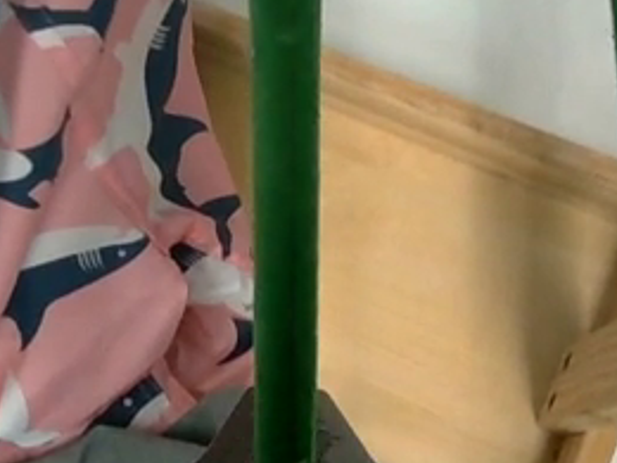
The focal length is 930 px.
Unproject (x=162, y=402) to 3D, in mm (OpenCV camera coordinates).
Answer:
(-72, 85, 469)

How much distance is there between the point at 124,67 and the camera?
385mm

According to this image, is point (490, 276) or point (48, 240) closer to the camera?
point (48, 240)

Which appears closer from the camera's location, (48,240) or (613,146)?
(48,240)

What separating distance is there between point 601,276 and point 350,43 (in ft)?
0.672

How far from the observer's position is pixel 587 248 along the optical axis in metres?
0.531

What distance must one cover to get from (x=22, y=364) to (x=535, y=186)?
0.984ft

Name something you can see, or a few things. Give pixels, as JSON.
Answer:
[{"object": "green hanger", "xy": [283, 124]}]

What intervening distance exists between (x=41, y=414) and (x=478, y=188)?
0.275 m

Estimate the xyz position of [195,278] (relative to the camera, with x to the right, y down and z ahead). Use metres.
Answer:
(-0.054, 0.021, 0.459)

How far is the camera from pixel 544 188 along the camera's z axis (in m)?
0.531

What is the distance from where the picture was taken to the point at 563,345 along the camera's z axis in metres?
0.518

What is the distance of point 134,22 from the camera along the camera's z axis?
37.5 centimetres

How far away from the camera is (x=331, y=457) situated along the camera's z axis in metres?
0.100

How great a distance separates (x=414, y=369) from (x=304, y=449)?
436 millimetres

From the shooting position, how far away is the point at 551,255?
530 mm

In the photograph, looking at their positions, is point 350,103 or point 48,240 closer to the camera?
point 48,240

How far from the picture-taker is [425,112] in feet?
1.676
